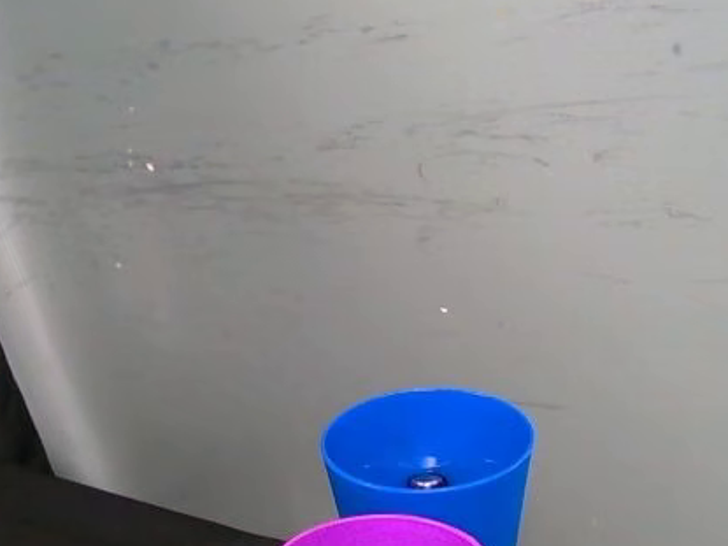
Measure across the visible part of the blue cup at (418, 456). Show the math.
Physical span ≈ 6.3 cm
Endpoints: (328, 427), (523, 490)
Apparent span = √((523 − 328)² + (490 − 427)²) = 205 px
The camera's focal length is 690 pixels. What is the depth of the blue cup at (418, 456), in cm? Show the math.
Distance from the camera = focal length × physical span ÷ apparent span = 690 × 6.3 ÷ 205 = 21.2 cm
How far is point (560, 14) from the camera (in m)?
0.499
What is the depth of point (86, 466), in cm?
107.5
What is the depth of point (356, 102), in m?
0.601
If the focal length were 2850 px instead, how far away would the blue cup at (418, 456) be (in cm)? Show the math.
Distance from the camera = focal length × physical span ÷ apparent span = 2850 × 6.3 ÷ 205 = 87.6 cm
